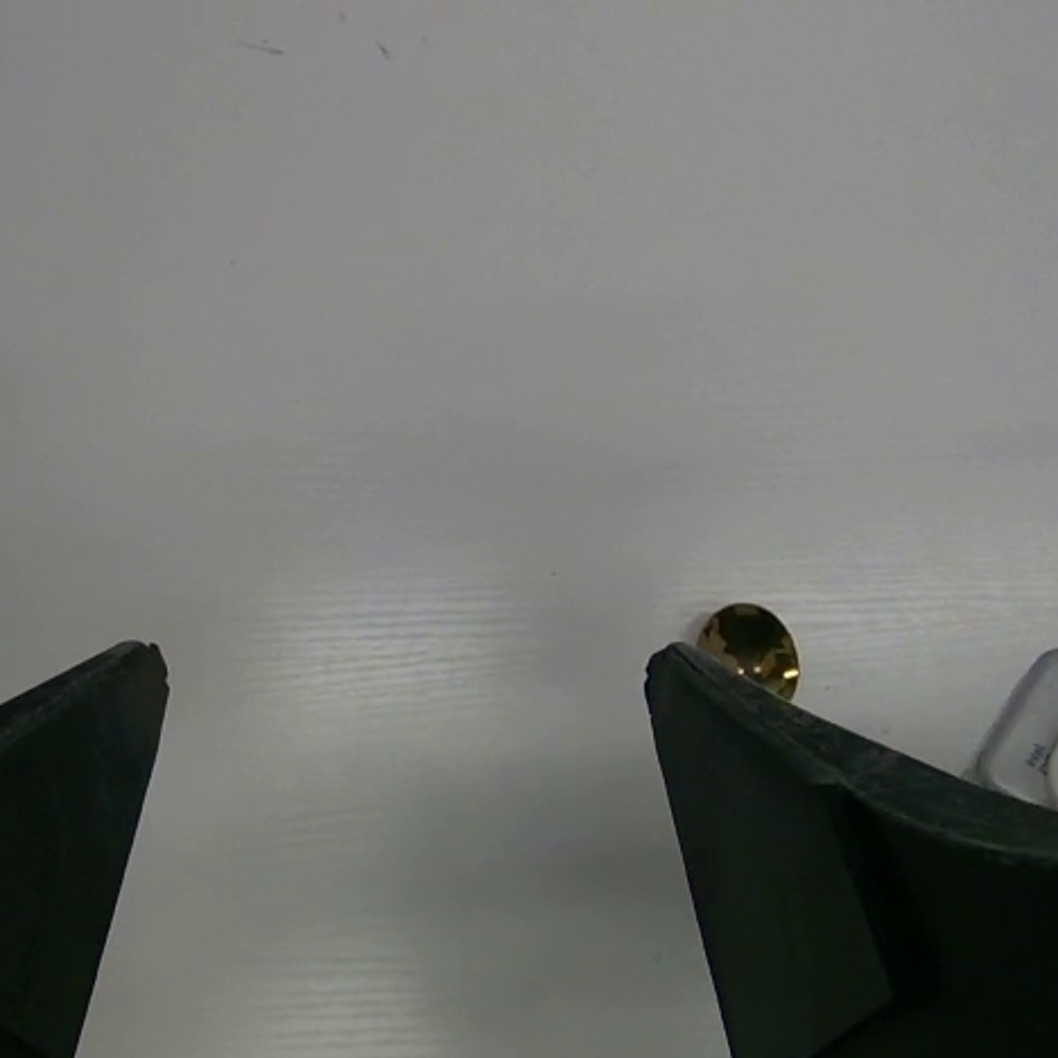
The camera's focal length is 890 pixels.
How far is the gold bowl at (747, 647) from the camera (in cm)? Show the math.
Real size ≈ 3.8 cm
Edge pixels: (708, 617), (799, 668)
Size in the image = √((799 - 708)² + (668 - 617)²) = 104 px
Distance = focal length × real size / size in the image = 890 × 3.8 / 104 = 32.5 cm
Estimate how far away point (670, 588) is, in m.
0.356
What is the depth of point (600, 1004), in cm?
32.5
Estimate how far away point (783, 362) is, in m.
0.375
